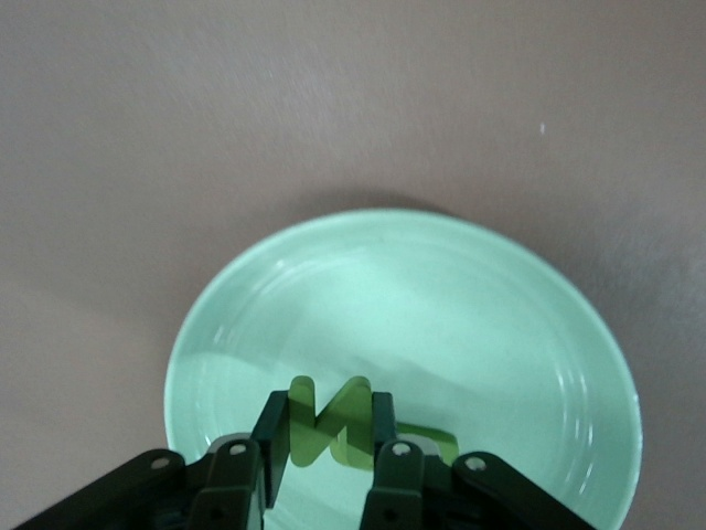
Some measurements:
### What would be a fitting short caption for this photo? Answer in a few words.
Gripper holding a green piece over a plate

### Does the green plate near column 530, row 310 fall at a range of less than 10 cm from the camera? True or false?
false

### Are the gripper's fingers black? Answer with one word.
Yes

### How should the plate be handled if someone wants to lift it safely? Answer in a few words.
Hold it by the rim, keeping it level

### Does the green letter near column 331, row 426 lie beyond 30 cm of the camera? True or false?
false

### Point column 432, row 77 is how far from the camera (centimeters)? A rough figure will do. Leave out the unit.
17

